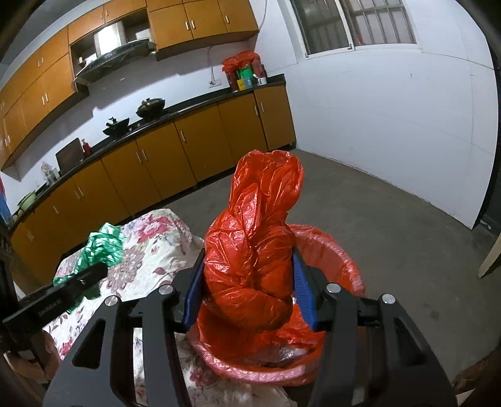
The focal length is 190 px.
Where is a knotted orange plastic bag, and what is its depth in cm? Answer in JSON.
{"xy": [249, 242], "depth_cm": 10.3}
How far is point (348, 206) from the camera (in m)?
1.094
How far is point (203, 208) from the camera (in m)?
1.535
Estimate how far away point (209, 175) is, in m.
1.817
